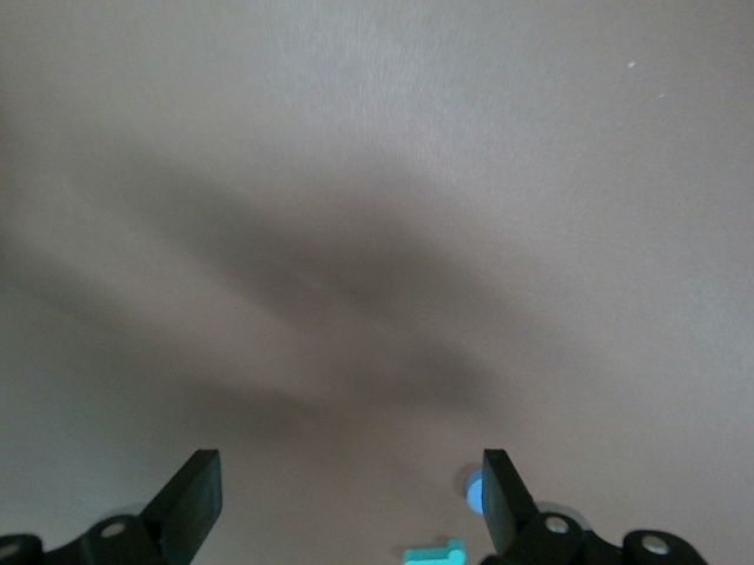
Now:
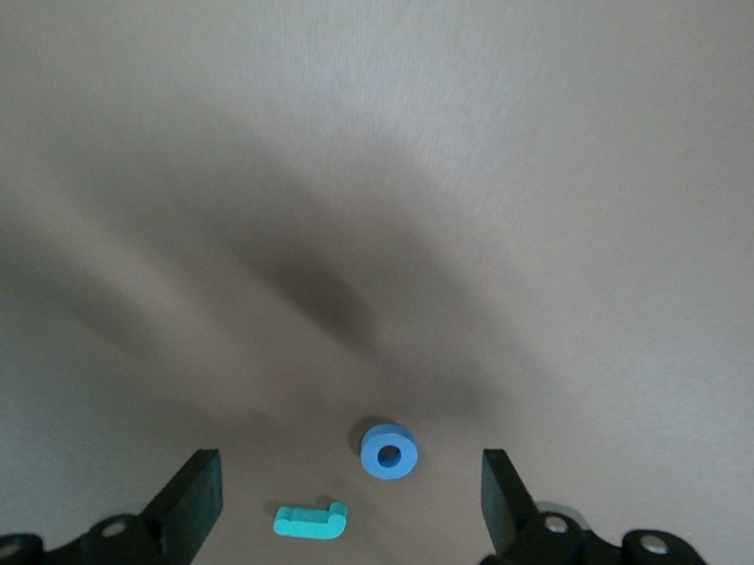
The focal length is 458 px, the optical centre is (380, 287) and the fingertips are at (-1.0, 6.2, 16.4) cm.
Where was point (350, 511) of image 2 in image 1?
[467, 545]
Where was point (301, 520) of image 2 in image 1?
[425, 559]
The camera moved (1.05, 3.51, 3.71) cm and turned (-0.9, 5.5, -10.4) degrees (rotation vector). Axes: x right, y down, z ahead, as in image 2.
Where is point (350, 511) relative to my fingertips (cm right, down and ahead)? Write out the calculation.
In image 1: (467, 545)
Lens distortion: small
With the camera's turn undone = (467, 545) rotated by (0.9, -5.5, 10.4) degrees = (376, 541)
Shift in y = 541 − 511 = 30 px
Pixels from centre = 541 − 287 = 254 px
Depth = (focal length × move down − pixels from centre × move ahead) / shift = (458 × 3.51 − 254 × 3.71) / 30 = (1607.58 − 942.34) / 30 = 665.24 / 30 = 22.2 cm
Right of the camera = (x − centre x) × depth / focal length = (350 − 380) × 22.2 / 458 = -1.5 cm
Down from the camera = (y − centre y) × depth / focal length = (511 − 287) × 22.2 / 458 = 10.9 cm
Offset = (right, down, depth) − fingertips = (-1.5, 10.9, 22.2) − (-1.0, 6.2, 16.4) = (-0.5, 4.7, 5.8) cm
Between the fingers? no
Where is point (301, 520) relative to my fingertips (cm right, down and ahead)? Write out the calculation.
In image 1: (425, 559)
Lens distortion: small
With the camera's turn undone = (425, 559) rotated by (0.9, -5.5, 10.4) degrees = (332, 549)
Shift in x = 332 − 301 = 31 px
Pixels from centre = 332 − 380 = -48 px
Depth = (focal length × move right − pixels from centre × move ahead) / shift = (458 × 1.05 − (-48) × 3.71) / 31 = (480.9 − (-178.08)) / 31 = 658.98 / 31 = 21.3 cm
Right of the camera ≈ -3.7 cm
Down from the camera ≈ 11.0 cm
Offset = (right, down, depth) − fingertips = (-3.7, 11.0, 21.3) − (-1.0, 6.2, 16.4) = (-2.7, 4.8, 4.9) cm
Between the fingers? no
